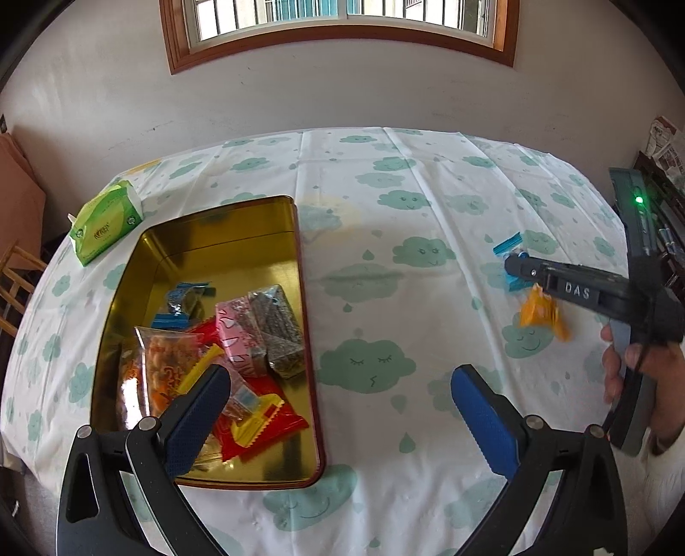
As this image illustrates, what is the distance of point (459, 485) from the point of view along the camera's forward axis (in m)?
0.133

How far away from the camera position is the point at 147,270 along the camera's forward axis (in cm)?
22.8

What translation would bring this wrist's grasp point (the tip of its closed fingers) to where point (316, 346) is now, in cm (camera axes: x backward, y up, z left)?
(-7.2, -0.8, 1.9)

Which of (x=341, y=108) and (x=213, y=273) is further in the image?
(x=341, y=108)

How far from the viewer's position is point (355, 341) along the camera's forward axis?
20.4 centimetres

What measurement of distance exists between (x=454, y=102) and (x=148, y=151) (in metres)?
1.541

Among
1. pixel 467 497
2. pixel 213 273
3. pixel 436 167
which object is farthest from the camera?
pixel 436 167

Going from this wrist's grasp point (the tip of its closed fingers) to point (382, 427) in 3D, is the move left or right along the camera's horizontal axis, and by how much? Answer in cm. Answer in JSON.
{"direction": "right", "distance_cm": 2.9}

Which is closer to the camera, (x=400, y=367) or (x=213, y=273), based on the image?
(x=400, y=367)

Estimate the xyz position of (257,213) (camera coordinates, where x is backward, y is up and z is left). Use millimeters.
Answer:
(-245, 77, 83)

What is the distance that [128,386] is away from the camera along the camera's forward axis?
136 millimetres

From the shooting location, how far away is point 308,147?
41.5cm

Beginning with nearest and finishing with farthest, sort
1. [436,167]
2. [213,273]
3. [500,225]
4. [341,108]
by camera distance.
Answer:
1. [213,273]
2. [500,225]
3. [436,167]
4. [341,108]

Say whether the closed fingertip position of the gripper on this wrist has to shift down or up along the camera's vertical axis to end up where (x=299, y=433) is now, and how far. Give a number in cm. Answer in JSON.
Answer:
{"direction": "down", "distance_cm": 6.3}

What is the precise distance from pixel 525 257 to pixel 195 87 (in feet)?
4.382

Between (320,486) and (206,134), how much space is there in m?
1.359

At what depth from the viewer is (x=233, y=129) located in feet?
3.213

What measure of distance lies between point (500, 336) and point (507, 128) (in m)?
1.361

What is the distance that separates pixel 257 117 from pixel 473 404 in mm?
1264

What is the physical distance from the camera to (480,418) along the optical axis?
7.7cm

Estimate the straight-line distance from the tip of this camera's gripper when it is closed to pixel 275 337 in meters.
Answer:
0.054

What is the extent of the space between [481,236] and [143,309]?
1.253ft

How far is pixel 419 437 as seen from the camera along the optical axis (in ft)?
0.516

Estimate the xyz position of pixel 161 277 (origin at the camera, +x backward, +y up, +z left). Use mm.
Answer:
(-248, 15, 202)

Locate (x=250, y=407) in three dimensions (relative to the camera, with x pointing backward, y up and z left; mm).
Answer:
(-138, -68, 53)

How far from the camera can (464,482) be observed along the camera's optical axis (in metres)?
0.133

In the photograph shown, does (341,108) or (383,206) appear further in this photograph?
(341,108)
